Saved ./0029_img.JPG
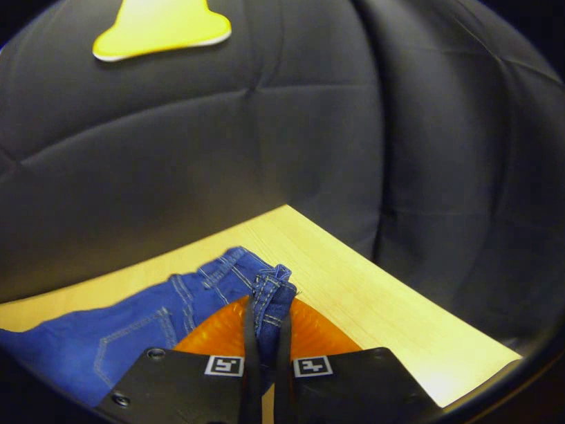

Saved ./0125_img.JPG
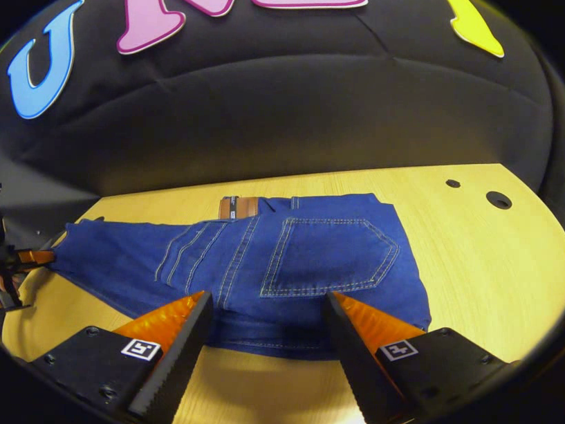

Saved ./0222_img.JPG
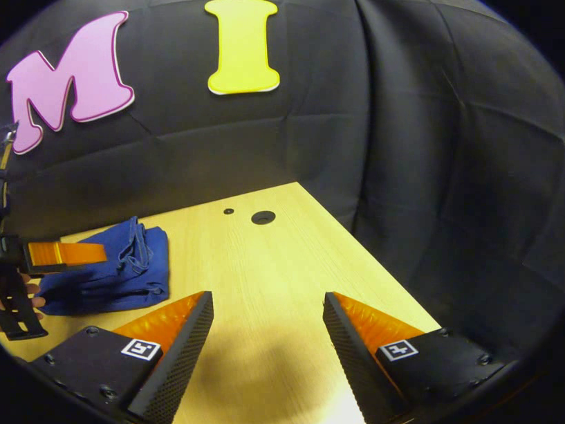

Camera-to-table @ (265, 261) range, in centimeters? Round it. 38cm
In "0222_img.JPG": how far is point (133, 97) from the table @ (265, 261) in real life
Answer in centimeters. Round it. 45cm
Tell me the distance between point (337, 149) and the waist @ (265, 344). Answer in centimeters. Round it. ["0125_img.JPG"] 34cm
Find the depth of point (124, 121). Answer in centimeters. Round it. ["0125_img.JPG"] 31cm
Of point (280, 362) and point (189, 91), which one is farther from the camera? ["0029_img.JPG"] point (189, 91)
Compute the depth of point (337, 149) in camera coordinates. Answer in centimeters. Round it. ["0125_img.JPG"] 36cm
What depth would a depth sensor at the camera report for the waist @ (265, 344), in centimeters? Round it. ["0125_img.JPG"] 17cm
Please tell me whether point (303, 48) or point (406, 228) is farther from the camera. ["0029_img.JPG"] point (406, 228)
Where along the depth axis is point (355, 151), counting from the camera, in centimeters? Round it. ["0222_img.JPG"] 62cm
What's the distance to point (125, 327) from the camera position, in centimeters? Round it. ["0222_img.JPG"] 8cm
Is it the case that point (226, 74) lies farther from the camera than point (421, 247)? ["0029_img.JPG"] no
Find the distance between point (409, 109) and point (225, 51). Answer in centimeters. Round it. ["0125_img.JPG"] 30cm
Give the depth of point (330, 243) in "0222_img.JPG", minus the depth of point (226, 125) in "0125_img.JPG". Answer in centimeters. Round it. 6cm
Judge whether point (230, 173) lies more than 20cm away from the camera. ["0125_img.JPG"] yes
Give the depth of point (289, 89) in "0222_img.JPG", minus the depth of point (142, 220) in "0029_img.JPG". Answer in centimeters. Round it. 20cm
